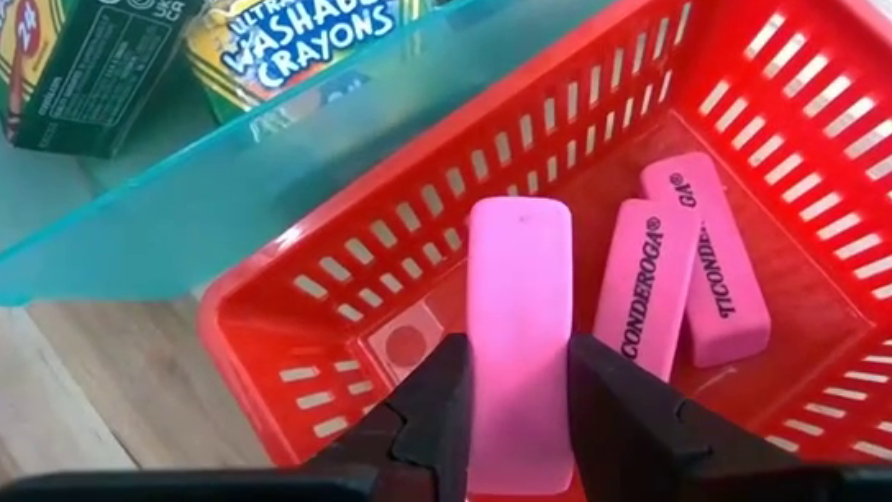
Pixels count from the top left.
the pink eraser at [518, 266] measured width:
0.7 inches.
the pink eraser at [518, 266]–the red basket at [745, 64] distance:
3.4 inches.
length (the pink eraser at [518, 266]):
2.2 inches.
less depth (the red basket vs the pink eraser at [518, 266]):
The pink eraser.
